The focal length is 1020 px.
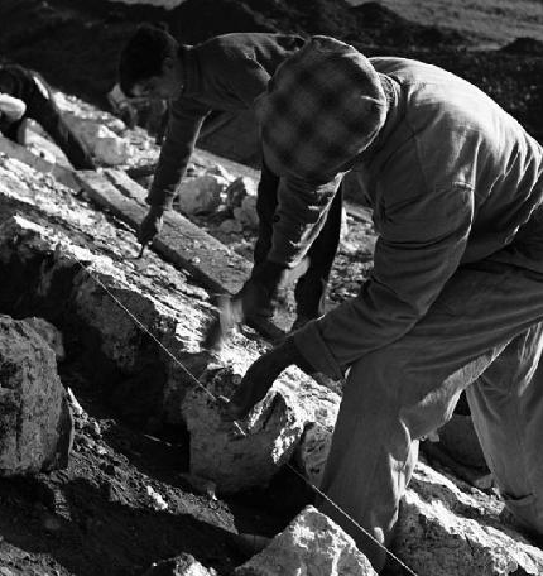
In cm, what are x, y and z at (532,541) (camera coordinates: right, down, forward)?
(78, 76, 309)

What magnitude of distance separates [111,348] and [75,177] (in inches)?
146

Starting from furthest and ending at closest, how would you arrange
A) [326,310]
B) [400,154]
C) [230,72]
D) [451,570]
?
[326,310], [230,72], [451,570], [400,154]

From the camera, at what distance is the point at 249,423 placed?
2.88 metres

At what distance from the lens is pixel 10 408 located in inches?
96.3

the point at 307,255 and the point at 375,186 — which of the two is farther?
the point at 307,255

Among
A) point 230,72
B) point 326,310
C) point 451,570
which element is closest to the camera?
point 451,570

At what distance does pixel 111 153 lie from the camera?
27.4 feet

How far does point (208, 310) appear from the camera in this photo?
14.0 feet

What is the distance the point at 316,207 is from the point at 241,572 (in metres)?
1.44

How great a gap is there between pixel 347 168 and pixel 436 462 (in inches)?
91.5

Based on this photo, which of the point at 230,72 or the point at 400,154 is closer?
the point at 400,154

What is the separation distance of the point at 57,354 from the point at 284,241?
827mm

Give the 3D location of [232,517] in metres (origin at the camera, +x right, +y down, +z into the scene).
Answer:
(-0.11, 0.64, 2.87)

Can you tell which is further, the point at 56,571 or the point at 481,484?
the point at 481,484

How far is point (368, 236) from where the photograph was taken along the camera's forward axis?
8073 mm

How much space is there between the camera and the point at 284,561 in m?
2.24

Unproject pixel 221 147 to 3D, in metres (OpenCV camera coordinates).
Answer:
(-0.61, -1.71, 12.40)

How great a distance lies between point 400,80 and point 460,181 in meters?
0.28

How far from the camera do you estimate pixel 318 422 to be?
311cm

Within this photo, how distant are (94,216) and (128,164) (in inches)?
101

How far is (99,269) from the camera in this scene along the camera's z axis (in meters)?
3.69

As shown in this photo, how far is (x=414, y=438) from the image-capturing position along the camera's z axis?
2602 millimetres
